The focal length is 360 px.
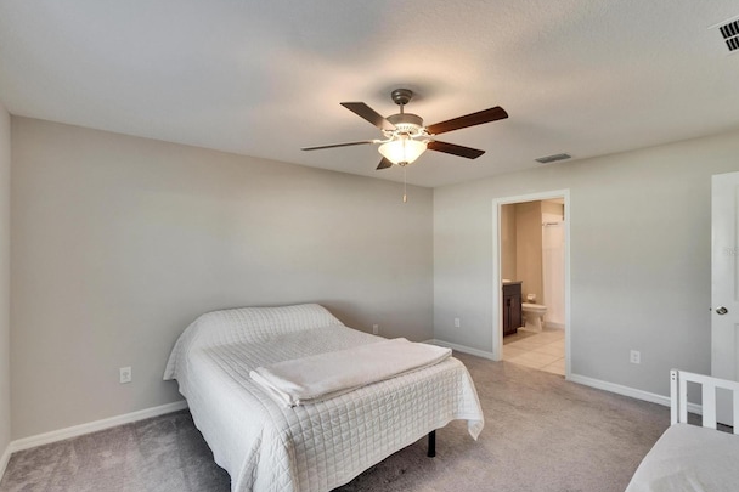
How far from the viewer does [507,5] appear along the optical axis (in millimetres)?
1431

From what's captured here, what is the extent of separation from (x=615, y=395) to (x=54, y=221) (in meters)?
4.99

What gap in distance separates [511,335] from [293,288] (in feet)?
12.2

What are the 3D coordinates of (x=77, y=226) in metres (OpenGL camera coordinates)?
(-2.20, 0.14, -2.76)

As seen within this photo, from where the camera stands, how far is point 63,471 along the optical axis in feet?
7.38

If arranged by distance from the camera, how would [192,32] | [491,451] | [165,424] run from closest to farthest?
[192,32] → [491,451] → [165,424]

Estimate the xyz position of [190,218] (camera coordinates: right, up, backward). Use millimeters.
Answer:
(-1589, 246, -3238)

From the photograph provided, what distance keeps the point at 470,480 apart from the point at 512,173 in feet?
10.9

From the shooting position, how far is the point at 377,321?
456cm

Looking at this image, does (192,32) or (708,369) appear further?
(708,369)

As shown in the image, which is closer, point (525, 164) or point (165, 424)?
point (165, 424)

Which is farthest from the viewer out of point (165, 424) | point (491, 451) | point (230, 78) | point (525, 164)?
point (525, 164)

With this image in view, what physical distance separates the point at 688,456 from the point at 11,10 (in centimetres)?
306

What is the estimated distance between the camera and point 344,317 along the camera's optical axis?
4268 mm

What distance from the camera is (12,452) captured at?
247 centimetres

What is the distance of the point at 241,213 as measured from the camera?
11.5ft

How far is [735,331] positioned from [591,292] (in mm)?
1154

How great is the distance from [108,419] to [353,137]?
9.68 ft

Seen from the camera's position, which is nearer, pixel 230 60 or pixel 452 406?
pixel 230 60

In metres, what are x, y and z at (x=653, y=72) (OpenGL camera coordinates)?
(1.53, 0.94, -1.92)

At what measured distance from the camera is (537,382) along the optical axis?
3.72m

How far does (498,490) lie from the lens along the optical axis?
79.8 inches

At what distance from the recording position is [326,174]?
163 inches
